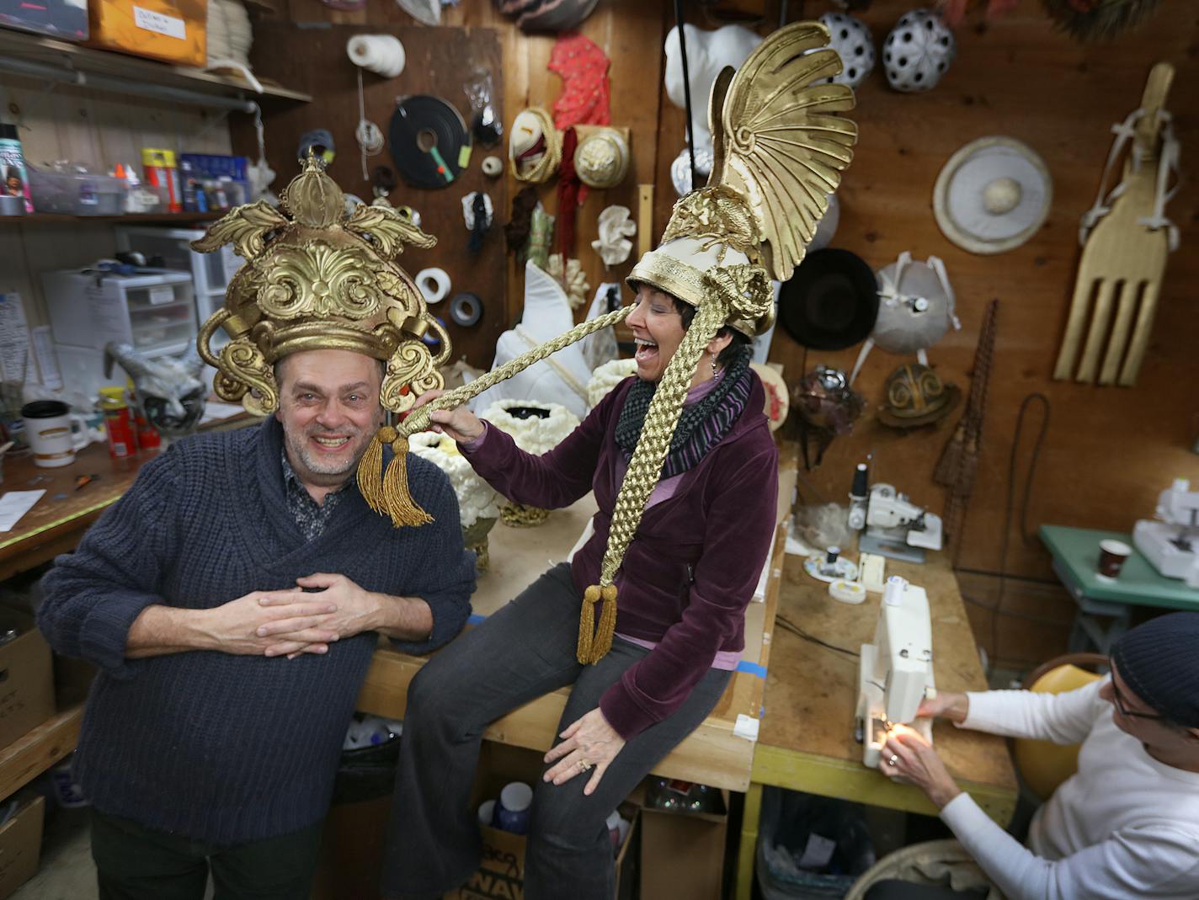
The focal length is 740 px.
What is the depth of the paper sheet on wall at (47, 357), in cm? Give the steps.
Opposite edges: (39, 325), (52, 390)
Real size ≈ 24.8 cm
Size in pixels = √((52 − 39)² + (390 − 325)²) = 66 px
Distance from the camera = focal length × real size ÷ size in pixels = 740 × 24.8 ÷ 66 = 278.1 cm
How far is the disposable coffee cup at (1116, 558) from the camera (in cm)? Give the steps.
Opposite edges: (1114, 539), (1114, 578)
Real size ≈ 13.4 cm
Size in pixels = 578 − 539 = 39 px
Distance from the camera = focal length × real size ÷ size in pixels = 740 × 13.4 ÷ 39 = 254.3 cm
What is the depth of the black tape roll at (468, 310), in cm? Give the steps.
Opposite edges: (466, 292), (466, 328)
Real size ≈ 17.1 cm
Size in pixels = 328 − 292 = 36 px
Distance from the camera = focal length × real size ÷ size in pixels = 740 × 17.1 ÷ 36 = 351.5 cm
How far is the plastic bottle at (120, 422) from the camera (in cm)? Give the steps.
Opposite edges: (110, 386), (126, 457)
Real size ≈ 23.7 cm
Size in pixels = √((126 − 110)² + (457 − 386)²) = 73 px
Distance from the camera = focal length × real size ÷ size in pixels = 740 × 23.7 ÷ 73 = 240.2 cm
